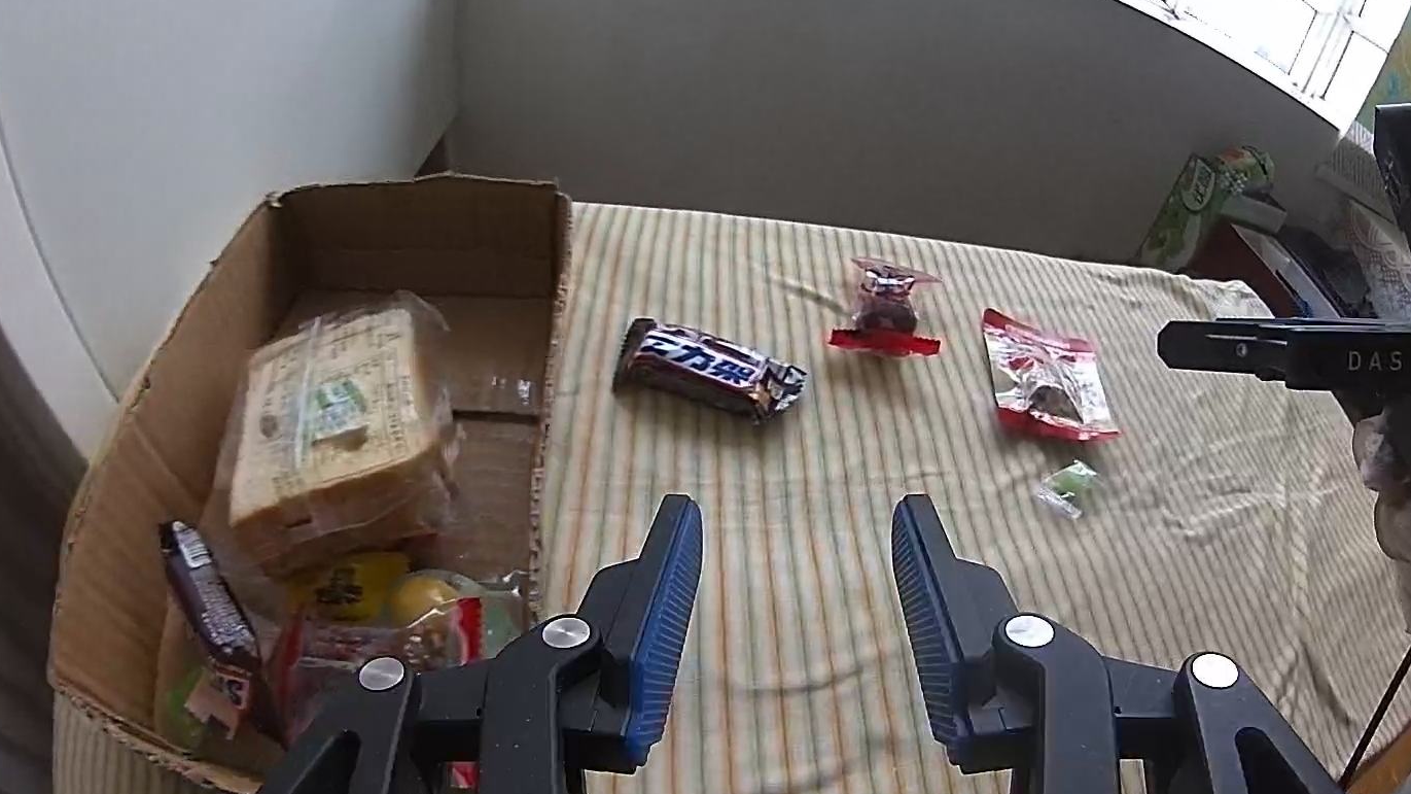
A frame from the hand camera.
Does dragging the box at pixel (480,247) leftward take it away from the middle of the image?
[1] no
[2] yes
[2] yes
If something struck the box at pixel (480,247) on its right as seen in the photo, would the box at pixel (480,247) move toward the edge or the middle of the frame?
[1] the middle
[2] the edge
[2] the edge
